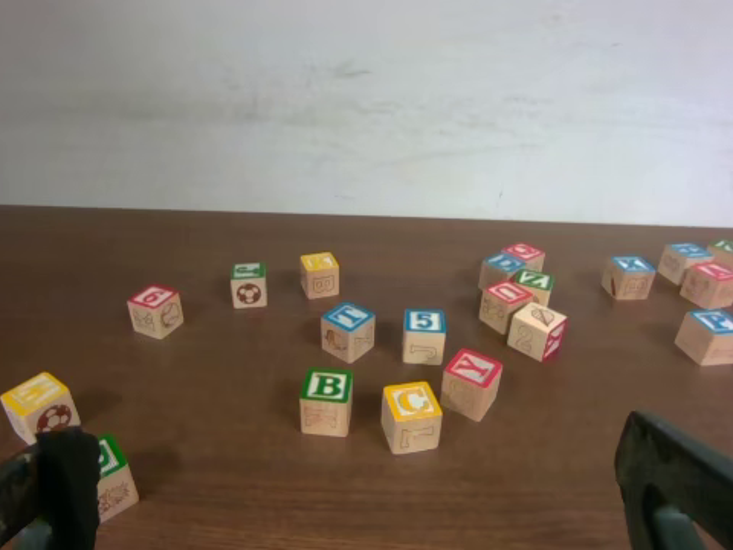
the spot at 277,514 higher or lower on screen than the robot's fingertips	Lower.
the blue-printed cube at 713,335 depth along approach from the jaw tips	24 centimetres.
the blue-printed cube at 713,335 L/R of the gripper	Right.
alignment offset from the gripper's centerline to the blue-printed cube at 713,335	28 centimetres right / 13 centimetres down.
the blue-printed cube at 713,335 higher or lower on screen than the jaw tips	Higher.
